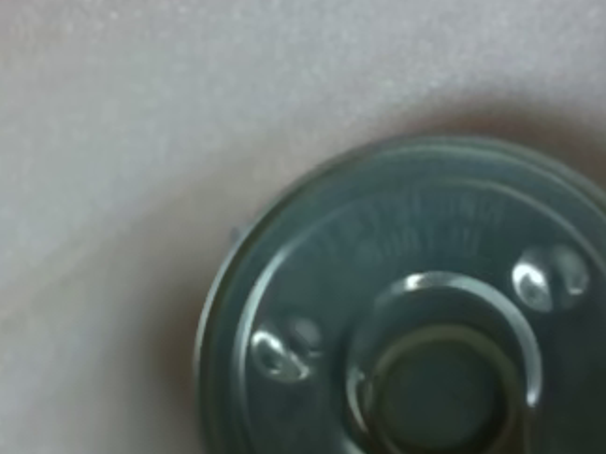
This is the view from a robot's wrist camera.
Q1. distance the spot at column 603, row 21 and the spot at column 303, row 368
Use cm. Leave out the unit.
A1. 7.3

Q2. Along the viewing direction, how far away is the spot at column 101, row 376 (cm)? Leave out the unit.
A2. 18.2

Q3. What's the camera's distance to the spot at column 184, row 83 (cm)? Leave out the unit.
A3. 18.3

